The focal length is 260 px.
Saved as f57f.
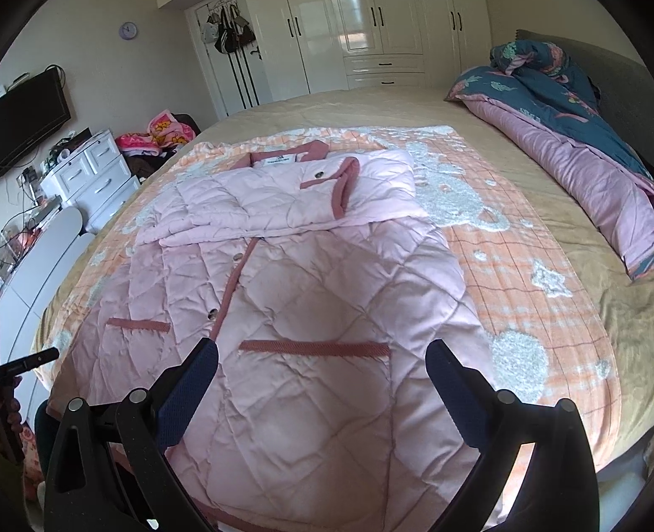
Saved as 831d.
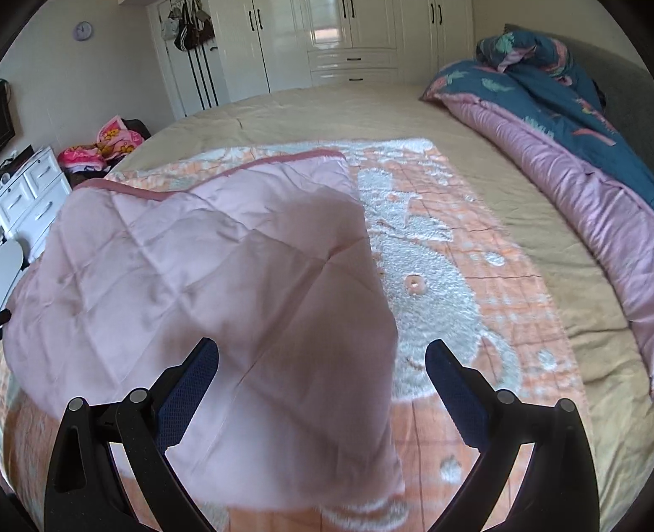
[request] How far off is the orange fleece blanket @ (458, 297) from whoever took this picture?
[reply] 0.226 meters or so.
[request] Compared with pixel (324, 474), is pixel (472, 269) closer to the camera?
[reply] nope
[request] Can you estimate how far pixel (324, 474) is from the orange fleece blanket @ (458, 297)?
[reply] Roughly 0.198 meters in a straight line.
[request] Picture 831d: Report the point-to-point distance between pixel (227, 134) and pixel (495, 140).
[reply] Just about 0.769 meters.
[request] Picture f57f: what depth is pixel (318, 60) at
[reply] Roughly 1.933 meters from the viewpoint.
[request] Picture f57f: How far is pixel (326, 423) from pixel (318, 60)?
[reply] My estimate is 2.769 meters.
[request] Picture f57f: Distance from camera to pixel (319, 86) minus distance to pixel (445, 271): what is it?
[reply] About 1.903 meters further away.
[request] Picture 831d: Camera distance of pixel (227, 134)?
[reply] Estimated at 0.697 meters.
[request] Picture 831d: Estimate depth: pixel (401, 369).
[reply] Its depth is about 0.186 meters.
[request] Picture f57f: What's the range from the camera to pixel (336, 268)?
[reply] Roughly 0.290 meters from the viewpoint.
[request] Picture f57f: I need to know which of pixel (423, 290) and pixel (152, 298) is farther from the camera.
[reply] I'd go with pixel (152, 298).
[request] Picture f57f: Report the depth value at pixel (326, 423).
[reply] I'd say 0.169 meters.
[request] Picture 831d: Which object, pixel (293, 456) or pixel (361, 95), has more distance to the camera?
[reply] Farther: pixel (361, 95)
